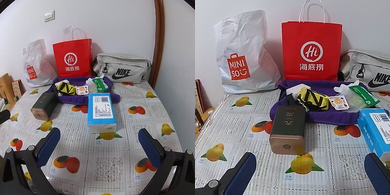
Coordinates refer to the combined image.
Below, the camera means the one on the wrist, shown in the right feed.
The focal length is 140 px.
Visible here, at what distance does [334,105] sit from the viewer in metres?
0.451

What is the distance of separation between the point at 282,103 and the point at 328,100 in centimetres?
15.9

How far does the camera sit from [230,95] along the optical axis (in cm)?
58.0

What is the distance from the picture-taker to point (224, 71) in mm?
529

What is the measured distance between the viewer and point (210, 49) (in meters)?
0.648

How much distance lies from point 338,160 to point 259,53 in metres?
0.422

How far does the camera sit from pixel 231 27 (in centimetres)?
41.7

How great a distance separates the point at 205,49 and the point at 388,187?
869 mm

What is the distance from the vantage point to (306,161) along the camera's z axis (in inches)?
12.24

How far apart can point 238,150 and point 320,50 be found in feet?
1.473

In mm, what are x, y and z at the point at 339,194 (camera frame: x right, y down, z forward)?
(94, 200, 232)

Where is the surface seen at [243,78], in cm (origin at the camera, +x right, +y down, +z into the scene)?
(-18.7, -7.4, 51.5)

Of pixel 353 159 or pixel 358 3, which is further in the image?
pixel 358 3

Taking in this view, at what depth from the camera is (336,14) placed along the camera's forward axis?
548mm

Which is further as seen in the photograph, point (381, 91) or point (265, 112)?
point (381, 91)

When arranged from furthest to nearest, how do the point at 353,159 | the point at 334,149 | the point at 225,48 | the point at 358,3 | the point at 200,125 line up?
the point at 200,125
the point at 358,3
the point at 225,48
the point at 334,149
the point at 353,159

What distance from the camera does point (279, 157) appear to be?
12.83 inches

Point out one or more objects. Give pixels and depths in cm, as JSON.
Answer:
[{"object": "dark green tin box", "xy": [288, 129], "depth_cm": 32.1}, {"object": "purple cloth", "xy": [326, 116], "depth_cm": 40.1}, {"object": "grey fabric waist bag", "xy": [377, 73], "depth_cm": 52.6}, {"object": "green plastic packet", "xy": [363, 95], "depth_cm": 44.3}, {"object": "stiff red paper bag", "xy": [311, 50], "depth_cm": 52.6}, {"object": "crinkled white plastic bag", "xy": [244, 54], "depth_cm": 46.4}]
